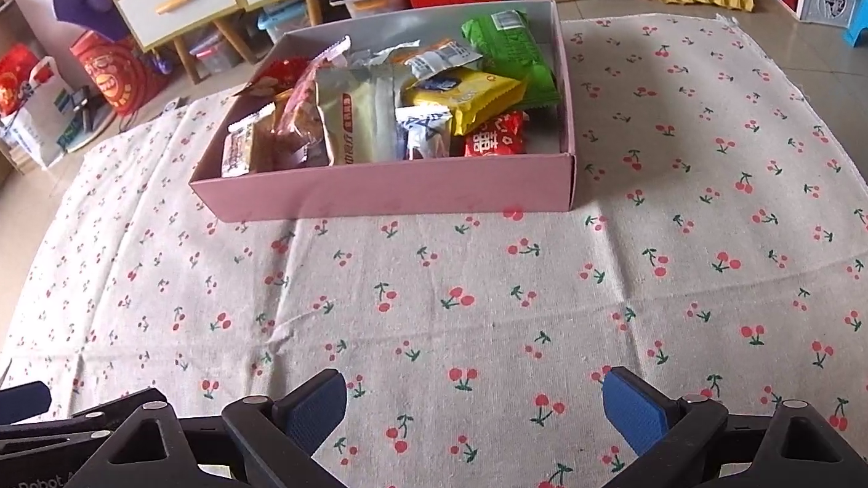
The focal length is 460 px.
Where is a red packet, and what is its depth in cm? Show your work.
Pixel: (495, 135)
Edge pixels: (467, 135), (523, 132)
Size in the image = √((523 − 467)² + (135 − 132)²) = 56 px
Physical size ≈ 3.4 cm
Distance = focal length × physical size / size in the image = 460 × 3.4 / 56 = 27.9 cm
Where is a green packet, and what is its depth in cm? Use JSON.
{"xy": [510, 48], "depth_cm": 29.7}
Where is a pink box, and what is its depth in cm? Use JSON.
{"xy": [387, 186], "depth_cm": 26.0}
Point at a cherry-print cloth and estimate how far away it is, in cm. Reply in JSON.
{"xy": [689, 233], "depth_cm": 24.4}
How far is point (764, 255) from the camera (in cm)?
22.7
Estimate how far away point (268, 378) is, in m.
0.230
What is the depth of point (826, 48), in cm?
84.1
